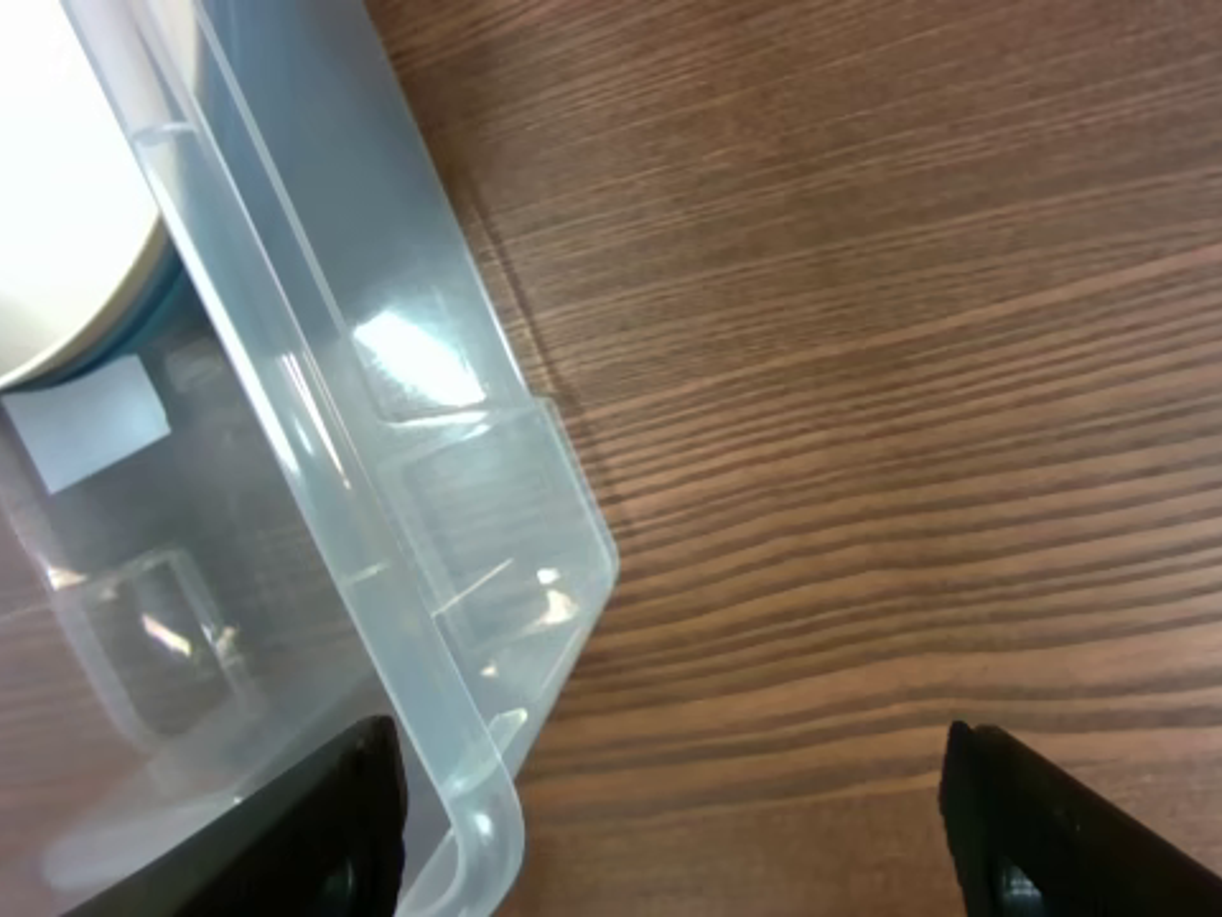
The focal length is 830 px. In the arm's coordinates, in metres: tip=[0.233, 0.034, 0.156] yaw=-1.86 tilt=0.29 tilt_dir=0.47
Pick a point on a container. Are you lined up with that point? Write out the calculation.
Container: pixel (372, 523)
Going straight down, the gripper lands at: (809, 455)
Offset right in the image ≈ -0.066 m
Offset up in the image ≈ 0.012 m (measured in the arm's xy plane; from this camera angle, the point appears below the landing spot)
Image right, in the arm's axes = (cos(yaw), sin(yaw)) = (cos(-1.86), sin(-1.86)) = (-0.285, -0.958)
Image up, in the arm's axes = (-sin(yaw), cos(yaw)) = (0.958, -0.285)
Move = offset right × image right + offset up × image up = -0.066 × (-0.285, -0.958) + 0.012 × (0.958, -0.285) = (0.030, 0.060) m
Target = tip + move = (0.233, 0.034) + (0.030, 0.060) = (0.263, 0.094) m
Distance to move = √(0.030² + 0.060²) = 0.067 m
Lined up (within 0.02 m)? 0.067 ≥ 0.02, so no
